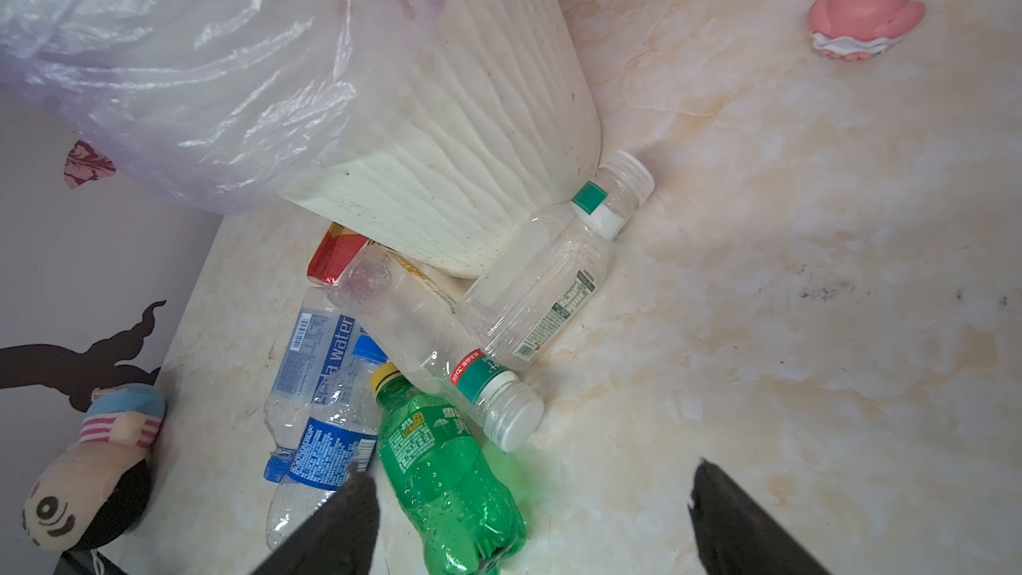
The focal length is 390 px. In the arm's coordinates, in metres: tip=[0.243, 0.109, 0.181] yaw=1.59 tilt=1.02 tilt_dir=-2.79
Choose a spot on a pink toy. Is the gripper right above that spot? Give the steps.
Pink toy: at (856, 23)
Going straight down, the gripper lands at: (673, 489)
Offset right in the image ~ 0.160 m
Offset up in the image ~ 0.251 m
Image right, in the arm's axes = (cos(yaw), sin(yaw)) = (cos(1.59), sin(1.59)) = (-0.019, 1.000)
Image up, in the arm's axes = (-sin(yaw), cos(yaw)) = (-1.000, -0.019)
Move = offset right * image right + offset up * image up = 0.160 * (-0.019, 1.000) + 0.251 * (-1.000, -0.019) = (-0.254, 0.155) m
Goal = tip + move = (0.243, 0.109) + (-0.254, 0.155) = (-0.011, 0.264) m
Length of the move = sqrt((-0.254)**2 + 0.155**2) = 0.298 m
Lined up (within 0.02 m)? 0.298 >= 0.02, so no
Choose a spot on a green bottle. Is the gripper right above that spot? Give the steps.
Green bottle: at (459, 507)
Going straight down, the gripper lands at: (673, 489)
Offset right in the image ~ -0.119 m
Offset up in the image ~ -0.011 m
Image right, in the arm's axes = (cos(yaw), sin(yaw)) = (cos(1.59), sin(1.59)) = (-0.019, 1.000)
Image up, in the arm's axes = (-sin(yaw), cos(yaw)) = (-1.000, -0.019)
Move = offset right * image right + offset up * image up = -0.119 * (-0.019, 1.000) + (-0.011) * (-1.000, -0.019) = (0.013, -0.119) m
Goal = tip + move = (0.243, 0.109) + (0.013, -0.119) = (0.256, -0.010) m
Length of the move = sqrt(0.013**2 + (-0.119)**2) = 0.120 m
Lined up (within 0.02 m)? 0.120 >= 0.02, so no
